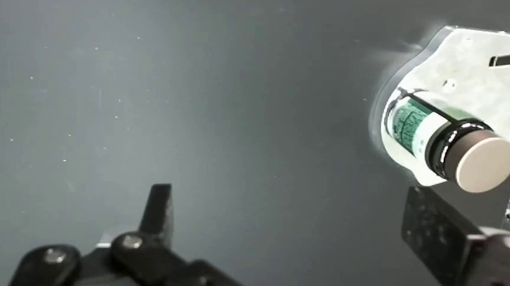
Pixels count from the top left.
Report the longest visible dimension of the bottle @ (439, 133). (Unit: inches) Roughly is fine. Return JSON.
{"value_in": 5}
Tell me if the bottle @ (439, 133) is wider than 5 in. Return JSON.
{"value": false}
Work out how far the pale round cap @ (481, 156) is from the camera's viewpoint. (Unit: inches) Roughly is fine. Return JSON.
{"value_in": 15}
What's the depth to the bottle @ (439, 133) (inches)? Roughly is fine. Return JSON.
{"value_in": 16}
